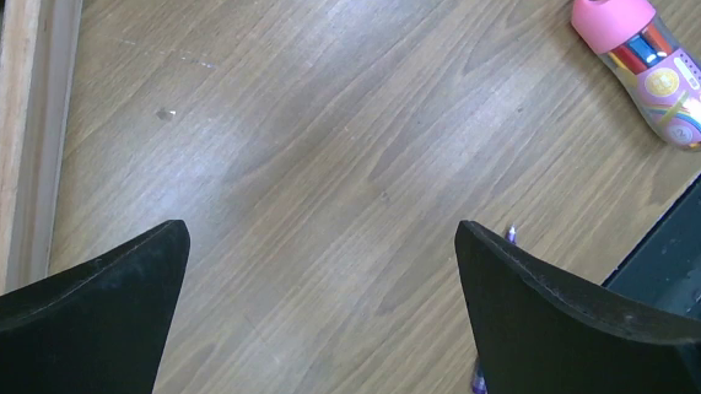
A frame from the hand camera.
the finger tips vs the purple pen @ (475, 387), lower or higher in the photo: Higher.
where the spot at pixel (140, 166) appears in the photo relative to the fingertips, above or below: Above.
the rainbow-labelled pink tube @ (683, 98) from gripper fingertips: 28.9 cm.
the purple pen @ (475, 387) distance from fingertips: 25.1 cm.
